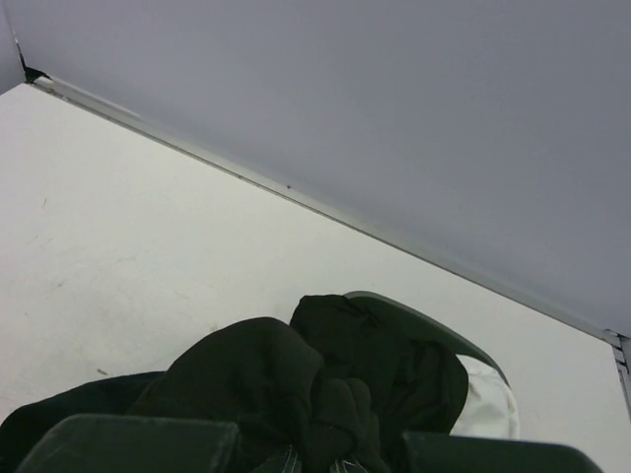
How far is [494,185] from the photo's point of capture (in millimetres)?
493

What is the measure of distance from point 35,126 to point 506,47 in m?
0.523

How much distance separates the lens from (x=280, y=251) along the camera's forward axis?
487 millimetres

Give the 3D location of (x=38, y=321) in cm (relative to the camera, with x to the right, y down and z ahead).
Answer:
(-28.0, 8.8, 39.1)

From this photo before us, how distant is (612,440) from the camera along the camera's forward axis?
1.712 feet

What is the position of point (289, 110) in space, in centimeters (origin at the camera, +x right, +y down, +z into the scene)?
(-3.1, -15.8, 49.3)

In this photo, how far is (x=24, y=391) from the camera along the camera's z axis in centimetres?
36.6

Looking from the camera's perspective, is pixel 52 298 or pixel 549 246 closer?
pixel 52 298

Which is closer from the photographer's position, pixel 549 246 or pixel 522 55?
pixel 522 55

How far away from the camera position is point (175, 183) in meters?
0.481

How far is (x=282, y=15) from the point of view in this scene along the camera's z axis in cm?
39.9

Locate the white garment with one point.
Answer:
(488, 399)

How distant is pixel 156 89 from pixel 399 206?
36.6 cm

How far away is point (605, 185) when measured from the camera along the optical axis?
446mm

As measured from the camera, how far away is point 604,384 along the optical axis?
0.550 meters

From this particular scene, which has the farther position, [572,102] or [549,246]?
[549,246]

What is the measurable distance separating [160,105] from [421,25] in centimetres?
33.8

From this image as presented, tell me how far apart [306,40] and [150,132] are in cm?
23.0
